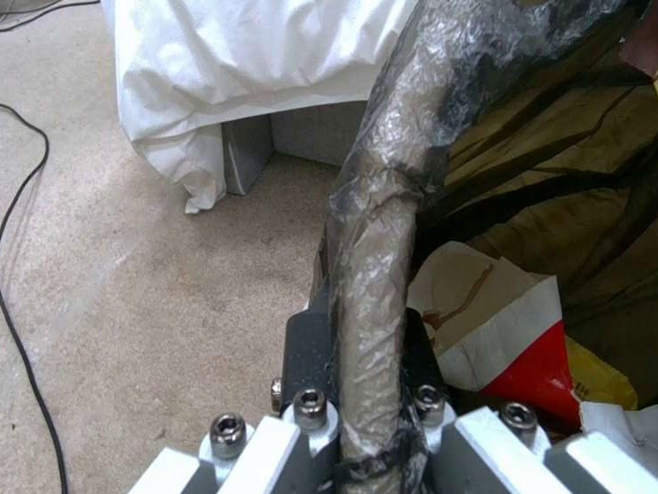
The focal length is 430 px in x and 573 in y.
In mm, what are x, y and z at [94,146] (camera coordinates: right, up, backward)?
(-489, 157, -881)

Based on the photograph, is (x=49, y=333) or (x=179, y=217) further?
(x=179, y=217)

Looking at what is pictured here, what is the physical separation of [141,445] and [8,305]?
32.5 cm

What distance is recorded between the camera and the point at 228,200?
2.409 feet

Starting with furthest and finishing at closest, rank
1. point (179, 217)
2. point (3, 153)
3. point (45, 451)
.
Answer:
point (3, 153) > point (179, 217) > point (45, 451)

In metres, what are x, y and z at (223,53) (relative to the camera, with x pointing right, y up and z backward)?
(-0.127, 0.173, -0.517)

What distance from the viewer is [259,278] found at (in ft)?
2.053

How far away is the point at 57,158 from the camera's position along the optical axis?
0.864 m

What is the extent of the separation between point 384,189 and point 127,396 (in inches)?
20.68

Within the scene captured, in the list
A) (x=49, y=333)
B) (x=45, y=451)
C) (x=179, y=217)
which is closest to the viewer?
(x=45, y=451)

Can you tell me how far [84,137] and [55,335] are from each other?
1.405 feet

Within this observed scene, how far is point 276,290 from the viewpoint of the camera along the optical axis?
0.609 metres

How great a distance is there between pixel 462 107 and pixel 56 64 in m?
1.328

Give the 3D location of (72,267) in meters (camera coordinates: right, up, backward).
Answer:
(-0.411, -0.025, -0.674)

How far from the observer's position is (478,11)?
4.24 inches

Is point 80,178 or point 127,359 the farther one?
point 80,178

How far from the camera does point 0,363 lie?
57.2cm

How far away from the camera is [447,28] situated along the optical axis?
0.357ft

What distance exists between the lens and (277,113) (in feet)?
2.385

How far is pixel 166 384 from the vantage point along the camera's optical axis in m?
0.537

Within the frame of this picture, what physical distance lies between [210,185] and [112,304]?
7.79 inches

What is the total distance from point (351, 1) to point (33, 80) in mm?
1007

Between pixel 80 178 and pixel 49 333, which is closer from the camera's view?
pixel 49 333
